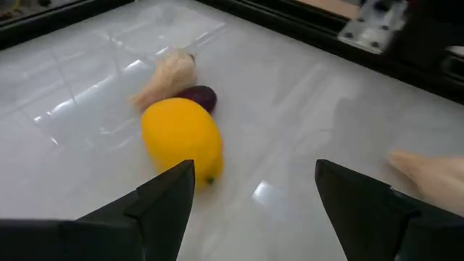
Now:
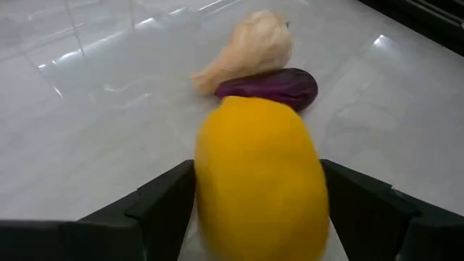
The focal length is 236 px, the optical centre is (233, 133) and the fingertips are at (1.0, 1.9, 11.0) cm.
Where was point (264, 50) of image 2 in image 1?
[173, 74]
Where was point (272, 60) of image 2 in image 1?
[182, 81]
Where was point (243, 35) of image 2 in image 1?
[160, 67]
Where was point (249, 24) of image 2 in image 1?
[162, 59]
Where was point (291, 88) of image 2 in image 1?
[194, 98]
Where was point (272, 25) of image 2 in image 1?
[176, 58]
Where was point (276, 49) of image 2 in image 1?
[182, 73]
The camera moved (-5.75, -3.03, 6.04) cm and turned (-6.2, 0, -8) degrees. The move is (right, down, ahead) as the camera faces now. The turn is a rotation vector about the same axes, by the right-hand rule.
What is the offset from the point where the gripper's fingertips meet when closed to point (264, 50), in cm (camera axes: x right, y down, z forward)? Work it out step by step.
Match in image 1: (173, 74)
Lens distortion: small
Without the rotation = (173, 74) rotated by (6.2, 0, 8) degrees = (182, 38)
Parallax in x = 182 − 264 = -82 px
Pixels from centre = 182 − 233 = -51 px
Depth = (focal length × move right − pixels from centre × move ahead) ÷ parallax = (236 × (-5.75) − (-51) × 6.04) ÷ (-82) = (-1357 − (-308.04)) ÷ (-82) = -1048.96 ÷ (-82) = 12.8 cm
Right of the camera = (x − centre x) × depth ÷ focal length = (264 − 233) × 12.8 ÷ 236 = 1.7 cm
Down from the camera = (y − centre y) × depth ÷ focal length = (50 − 133) × 12.8 ÷ 236 = -4.5 cm
Offset = (right, down, depth) − fingertips = (1.7, -4.5, 12.8) − (1.0, 1.9, 11.0) = (0.7, -6.4, 1.8) cm
Between the fingers? no
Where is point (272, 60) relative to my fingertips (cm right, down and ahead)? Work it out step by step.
Match in image 1: (182, 81)
Lens distortion: small
Without the rotation = (182, 81) rotated by (6.2, 0, 8) degrees = (190, 47)
Parallax in x = 190 − 272 = -82 px
Pixels from centre = 190 − 233 = -43 px
Depth = (focal length × move right − pixels from centre × move ahead) ÷ parallax = (236 × (-5.75) − (-43) × 6.04) ÷ (-82) = (-1357 − (-259.72)) ÷ (-82) = -1097.28 ÷ (-82) = 13.4 cm
Right of the camera = (x − centre x) × depth ÷ focal length = (272 − 233) × 13.4 ÷ 236 = 2.2 cm
Down from the camera = (y − centre y) × depth ÷ focal length = (60 − 133) × 13.4 ÷ 236 = -4.1 cm
Offset = (right, down, depth) − fingertips = (2.2, -4.1, 13.4) − (1.0, 1.9, 11.0) = (1.2, -6.0, 2.4) cm
Between the fingers? no
